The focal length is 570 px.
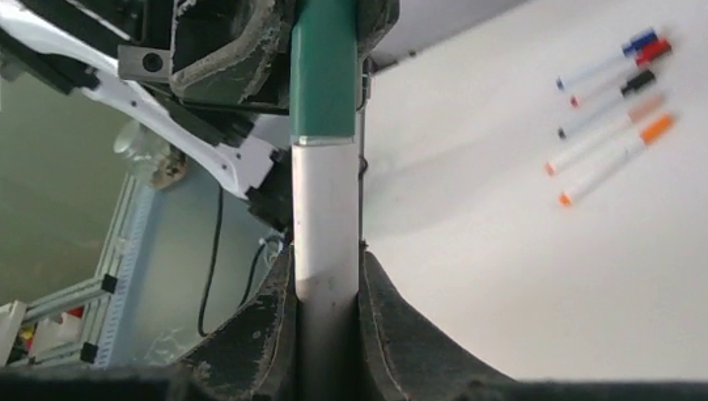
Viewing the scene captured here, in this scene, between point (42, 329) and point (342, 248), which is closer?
point (342, 248)

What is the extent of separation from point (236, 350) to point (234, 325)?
0.039ft

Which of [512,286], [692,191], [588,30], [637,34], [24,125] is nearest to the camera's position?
[692,191]

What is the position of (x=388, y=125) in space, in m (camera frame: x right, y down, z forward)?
(0.045, -0.101, 0.761)

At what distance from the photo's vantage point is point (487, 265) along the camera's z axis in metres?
0.57

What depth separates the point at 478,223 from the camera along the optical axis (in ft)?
1.98

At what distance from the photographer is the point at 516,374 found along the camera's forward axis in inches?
19.80

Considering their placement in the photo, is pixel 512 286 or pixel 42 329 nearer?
pixel 512 286

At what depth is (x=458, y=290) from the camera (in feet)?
1.89

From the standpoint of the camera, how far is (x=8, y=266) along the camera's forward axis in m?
1.94

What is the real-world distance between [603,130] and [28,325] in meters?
1.06

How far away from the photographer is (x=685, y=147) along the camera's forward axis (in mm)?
513

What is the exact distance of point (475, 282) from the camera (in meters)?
0.57

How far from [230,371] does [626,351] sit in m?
0.46

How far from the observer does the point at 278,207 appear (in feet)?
2.00

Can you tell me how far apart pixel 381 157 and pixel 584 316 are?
334mm

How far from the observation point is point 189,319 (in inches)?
31.56

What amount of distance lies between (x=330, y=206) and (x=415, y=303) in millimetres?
513

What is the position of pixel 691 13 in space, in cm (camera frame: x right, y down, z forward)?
(34.2, -18.9, 57.5)

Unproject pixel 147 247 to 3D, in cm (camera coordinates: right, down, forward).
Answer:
(-35.8, 8.0, 96.7)

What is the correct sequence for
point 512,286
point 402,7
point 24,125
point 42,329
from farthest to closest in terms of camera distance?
point 24,125 → point 42,329 → point 402,7 → point 512,286

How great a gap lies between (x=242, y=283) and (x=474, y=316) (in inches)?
13.62

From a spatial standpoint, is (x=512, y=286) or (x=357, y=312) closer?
(x=357, y=312)
